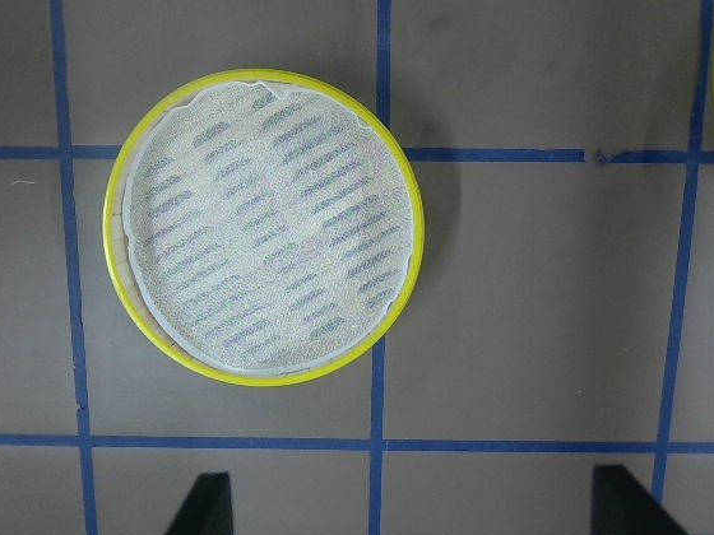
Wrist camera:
Which would the camera see as farther away: point [142, 245] or point [170, 455]?
point [170, 455]
how far away is point [223, 282] from the camera in this shot
(in inches)
17.5
What's the length of the vector from point [499, 164] to point [142, 245], in inches?
10.8
Depth reading at point [270, 460], in inches?
19.7
How far does point [223, 282] sit from point [170, 455], in inches?
6.7
Tell me the distance from the viewpoint to point [619, 303]. (in inches)
18.4
Estimate how far from the lens point [499, 164] is. (in inches)
17.7
If I'm looking through this camera, how far away is point [342, 446], in inches?
19.5
